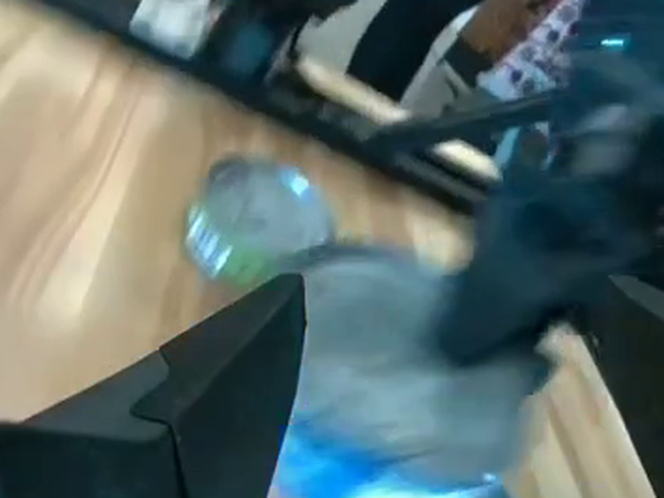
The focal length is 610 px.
Relative to my gripper, is the silver-lidded can @ x=259, y=214 on the left or the right? Answer in a sentence.

That's left.

Quick check: fingertips to the silver-lidded can @ x=259, y=214, along the approach axis, how far? Tell me briefly.

The silver-lidded can @ x=259, y=214: 8.9 inches.

